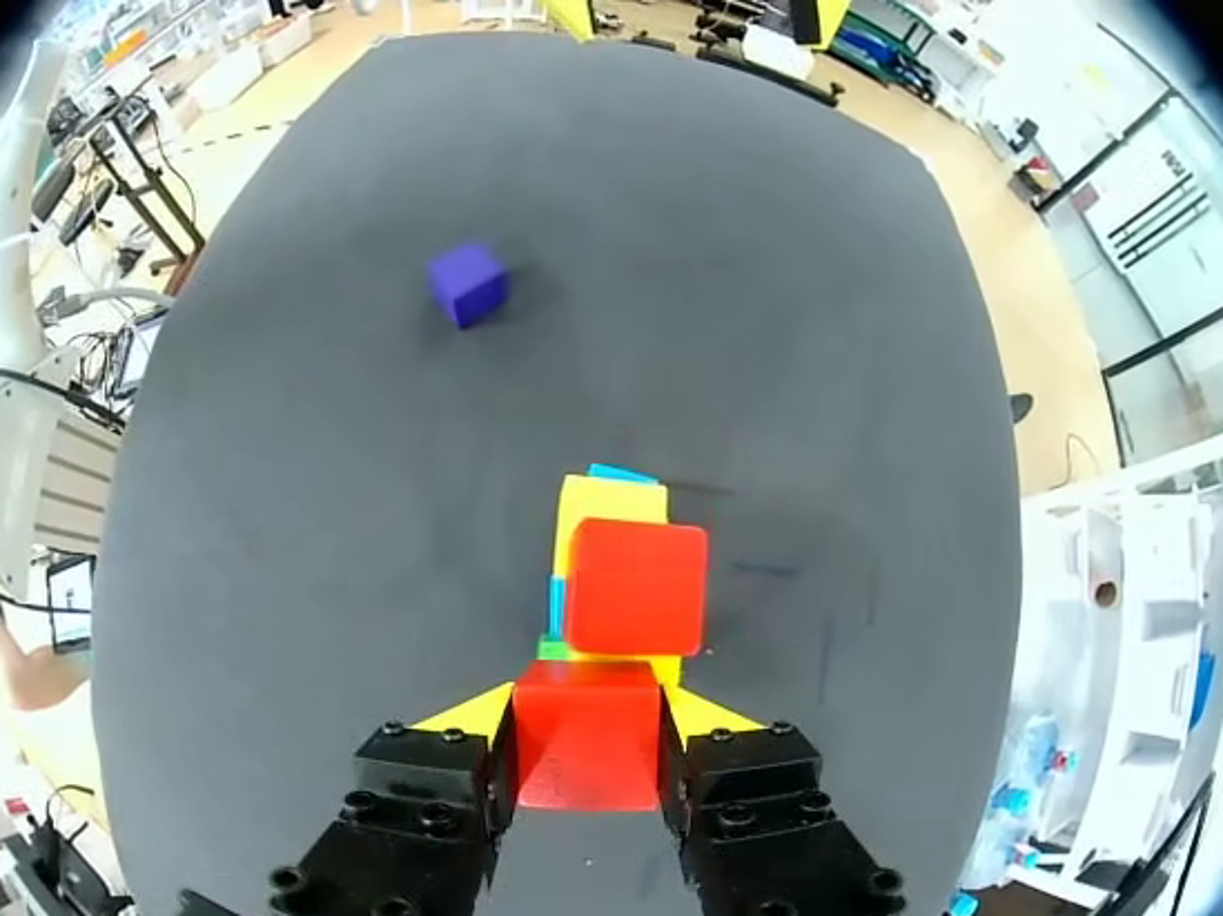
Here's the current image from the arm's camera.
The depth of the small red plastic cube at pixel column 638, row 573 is 4.0 inches.
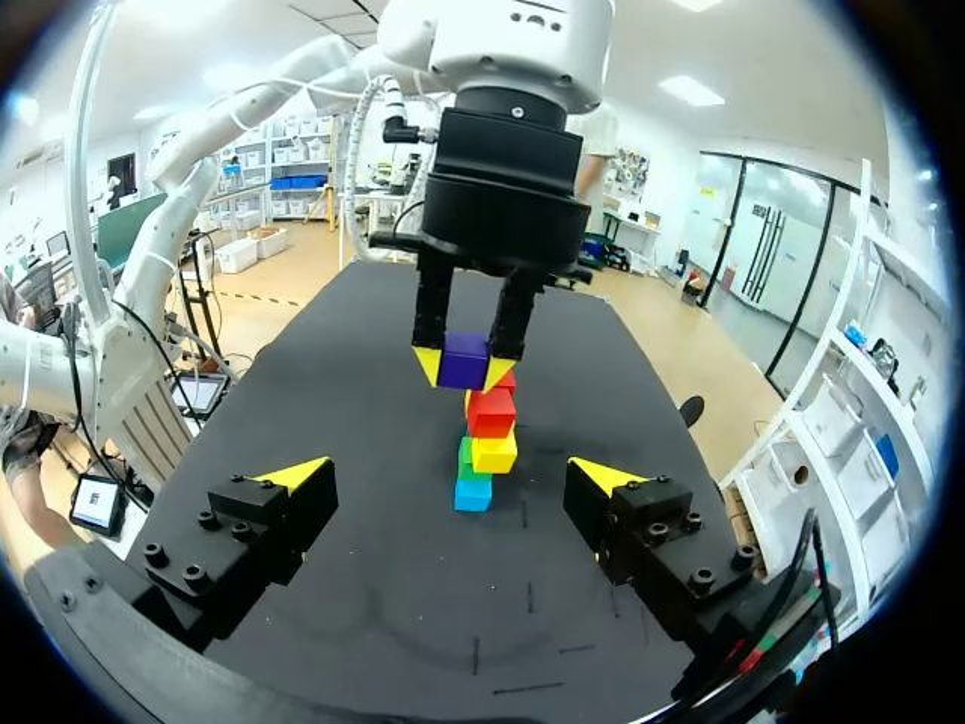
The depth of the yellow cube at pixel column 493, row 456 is 9.5 inches.
